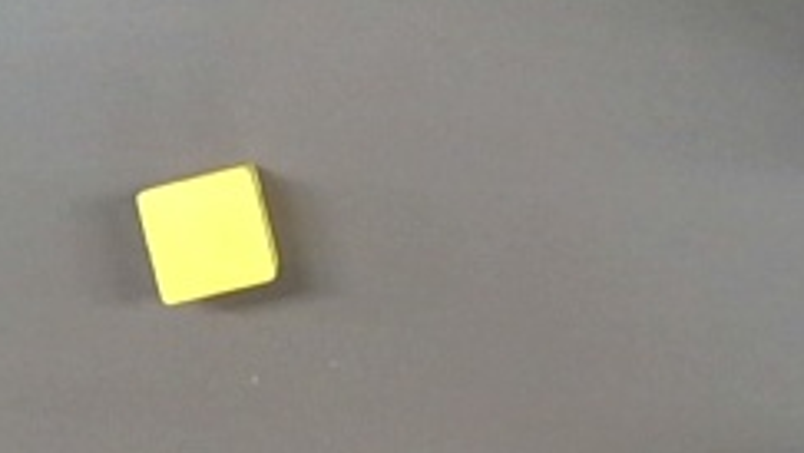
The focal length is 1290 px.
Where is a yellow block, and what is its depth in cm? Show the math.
Location: (203, 226)
Opposite edges: (150, 249), (266, 221)
Apparent span = √((266 − 150)² + (249 − 221)²) = 119 px
Actual span ≈ 5.0 cm
Distance = focal length × actual span ÷ apparent span = 1290 × 5.0 ÷ 119 = 54.2 cm
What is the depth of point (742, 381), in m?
0.584
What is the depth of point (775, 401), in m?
0.584
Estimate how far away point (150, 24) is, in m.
0.574
